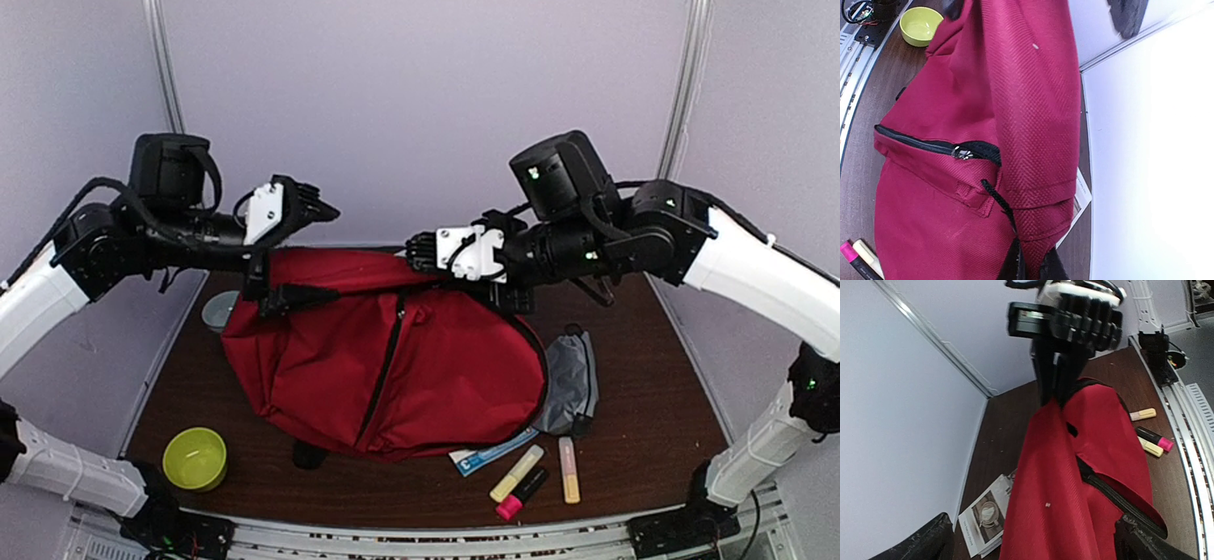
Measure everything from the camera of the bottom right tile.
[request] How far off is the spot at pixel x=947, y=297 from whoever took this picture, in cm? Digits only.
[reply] 60.6
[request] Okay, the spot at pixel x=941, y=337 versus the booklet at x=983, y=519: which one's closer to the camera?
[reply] booklet at x=983, y=519
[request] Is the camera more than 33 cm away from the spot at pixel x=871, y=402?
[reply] yes
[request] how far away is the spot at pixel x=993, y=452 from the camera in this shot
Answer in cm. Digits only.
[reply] 71.8
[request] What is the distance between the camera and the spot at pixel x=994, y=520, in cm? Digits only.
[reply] 48.4
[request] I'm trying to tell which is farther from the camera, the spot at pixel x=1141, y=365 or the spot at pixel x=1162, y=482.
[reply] spot at pixel x=1141, y=365
